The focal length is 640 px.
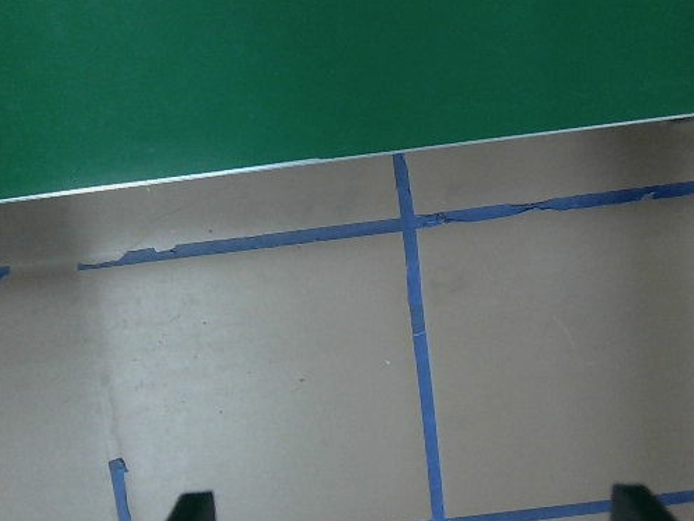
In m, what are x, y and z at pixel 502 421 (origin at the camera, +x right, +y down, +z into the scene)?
(0.121, 0.126, 0.498)

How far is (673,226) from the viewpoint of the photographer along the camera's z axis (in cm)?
47.8

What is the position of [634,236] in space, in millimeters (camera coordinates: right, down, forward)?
(217, -18, 480)

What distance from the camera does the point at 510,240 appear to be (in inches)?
19.00

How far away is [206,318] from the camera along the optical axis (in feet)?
1.626

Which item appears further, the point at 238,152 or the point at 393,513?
the point at 393,513

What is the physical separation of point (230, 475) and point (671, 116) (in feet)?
1.339

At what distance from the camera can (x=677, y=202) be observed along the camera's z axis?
0.476 meters

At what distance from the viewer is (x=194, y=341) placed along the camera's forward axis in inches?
19.60

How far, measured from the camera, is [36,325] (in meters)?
0.500

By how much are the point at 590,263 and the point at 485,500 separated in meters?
0.203

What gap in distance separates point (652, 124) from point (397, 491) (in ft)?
1.116

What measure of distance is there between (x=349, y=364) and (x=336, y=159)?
16.9cm

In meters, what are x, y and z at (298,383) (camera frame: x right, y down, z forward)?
(-0.037, 0.096, 0.499)

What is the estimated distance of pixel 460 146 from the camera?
0.476m

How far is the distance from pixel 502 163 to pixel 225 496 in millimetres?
337

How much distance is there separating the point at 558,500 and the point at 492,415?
0.088m

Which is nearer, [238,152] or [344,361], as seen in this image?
[238,152]

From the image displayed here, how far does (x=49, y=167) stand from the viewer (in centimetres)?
41.2

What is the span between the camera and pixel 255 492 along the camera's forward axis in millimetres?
510
